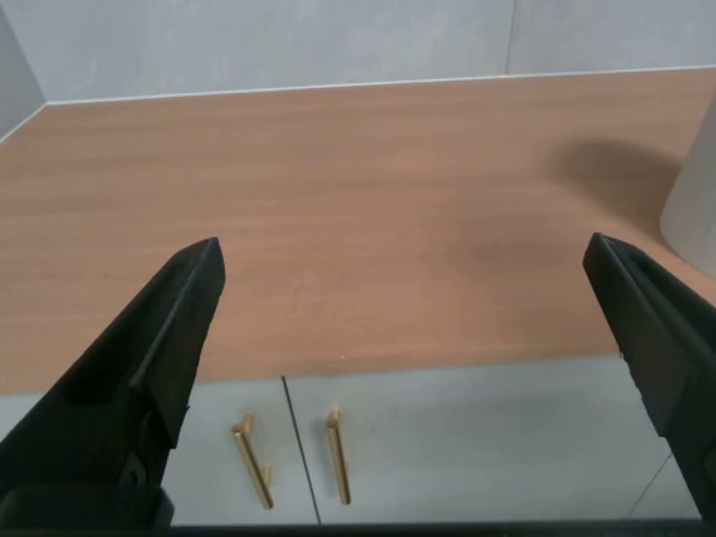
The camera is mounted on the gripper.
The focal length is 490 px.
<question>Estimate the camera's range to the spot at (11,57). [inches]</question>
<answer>About 29.1 inches.</answer>
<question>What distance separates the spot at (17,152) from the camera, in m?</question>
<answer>About 0.678 meters.</answer>
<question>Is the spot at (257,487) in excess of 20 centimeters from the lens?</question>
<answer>Yes.</answer>
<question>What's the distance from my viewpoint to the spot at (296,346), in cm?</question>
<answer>About 38.2 centimeters.</answer>
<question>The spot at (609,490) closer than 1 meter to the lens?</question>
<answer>Yes.</answer>
